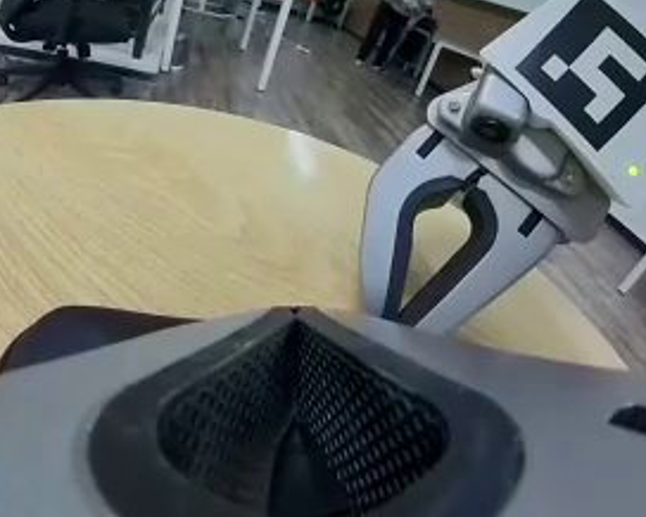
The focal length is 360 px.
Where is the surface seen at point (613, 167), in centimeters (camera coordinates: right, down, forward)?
(12.4, -2.9, 12.8)

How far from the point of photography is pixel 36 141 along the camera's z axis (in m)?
0.205

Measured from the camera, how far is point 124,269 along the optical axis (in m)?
0.180

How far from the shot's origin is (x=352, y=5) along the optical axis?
5330 millimetres

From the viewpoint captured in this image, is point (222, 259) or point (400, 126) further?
point (400, 126)

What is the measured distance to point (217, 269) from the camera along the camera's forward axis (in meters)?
0.207

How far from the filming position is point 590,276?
6.764ft

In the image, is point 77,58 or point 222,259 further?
point 77,58

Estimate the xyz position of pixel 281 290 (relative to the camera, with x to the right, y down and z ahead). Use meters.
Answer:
(-0.024, 0.019, 0.214)

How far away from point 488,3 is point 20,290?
5077 mm

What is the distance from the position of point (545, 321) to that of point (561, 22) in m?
0.234

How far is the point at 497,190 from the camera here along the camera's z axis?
6.67 inches

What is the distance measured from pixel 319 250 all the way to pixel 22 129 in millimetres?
240

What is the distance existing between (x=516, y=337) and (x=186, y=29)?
379.6 cm

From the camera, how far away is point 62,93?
4.526 feet

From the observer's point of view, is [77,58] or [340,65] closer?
[77,58]

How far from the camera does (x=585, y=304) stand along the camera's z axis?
1806 millimetres
